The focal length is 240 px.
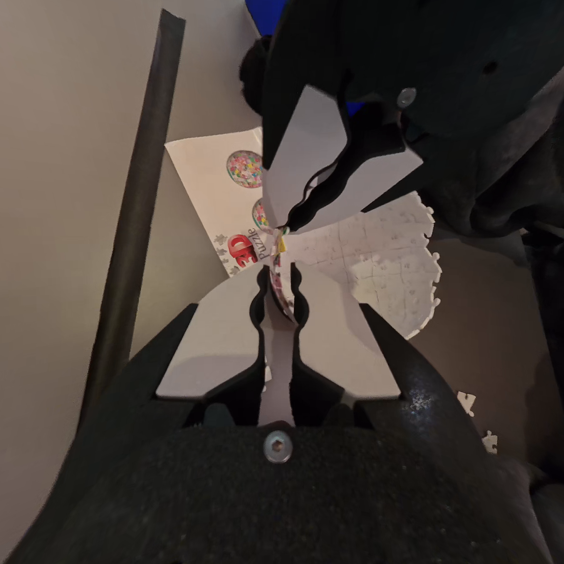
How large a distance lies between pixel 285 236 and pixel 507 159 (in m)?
0.248

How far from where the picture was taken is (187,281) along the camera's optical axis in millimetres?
205

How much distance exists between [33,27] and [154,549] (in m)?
0.367

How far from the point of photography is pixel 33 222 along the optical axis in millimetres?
175

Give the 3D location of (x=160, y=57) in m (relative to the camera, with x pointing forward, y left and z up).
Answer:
(0.243, 0.125, 0.231)

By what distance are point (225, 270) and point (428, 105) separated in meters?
0.178

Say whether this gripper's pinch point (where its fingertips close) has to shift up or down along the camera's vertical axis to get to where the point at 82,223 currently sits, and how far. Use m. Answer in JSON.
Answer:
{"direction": "up", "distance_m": 0.036}

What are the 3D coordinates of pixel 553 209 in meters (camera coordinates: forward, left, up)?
(0.306, -0.351, 0.094)

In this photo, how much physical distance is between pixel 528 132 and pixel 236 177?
294 mm

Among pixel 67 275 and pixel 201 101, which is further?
pixel 201 101

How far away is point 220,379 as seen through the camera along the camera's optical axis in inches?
2.61

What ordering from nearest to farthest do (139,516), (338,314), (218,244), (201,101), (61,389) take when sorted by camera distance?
(139,516), (338,314), (61,389), (218,244), (201,101)

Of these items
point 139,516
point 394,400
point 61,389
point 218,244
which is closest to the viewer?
point 139,516

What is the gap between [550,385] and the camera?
14.00 inches

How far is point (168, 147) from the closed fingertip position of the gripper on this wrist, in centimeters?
17.9

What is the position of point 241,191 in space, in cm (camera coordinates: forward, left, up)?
(24.2, 4.2, 9.3)

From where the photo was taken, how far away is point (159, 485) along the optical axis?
0.044m

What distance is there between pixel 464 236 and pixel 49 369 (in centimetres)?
49.9

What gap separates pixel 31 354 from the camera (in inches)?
6.24

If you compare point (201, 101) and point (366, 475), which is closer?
point (366, 475)

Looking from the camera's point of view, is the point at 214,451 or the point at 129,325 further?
the point at 129,325

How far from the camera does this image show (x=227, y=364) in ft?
0.232

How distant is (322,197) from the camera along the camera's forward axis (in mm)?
132

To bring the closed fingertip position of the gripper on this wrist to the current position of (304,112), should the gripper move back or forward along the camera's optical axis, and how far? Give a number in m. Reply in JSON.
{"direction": "back", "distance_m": 0.052}

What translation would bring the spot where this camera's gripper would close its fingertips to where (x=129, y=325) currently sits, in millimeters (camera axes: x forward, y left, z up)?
(39, 116, -43)

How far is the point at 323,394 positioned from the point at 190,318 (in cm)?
5.3

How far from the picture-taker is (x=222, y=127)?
0.252 m
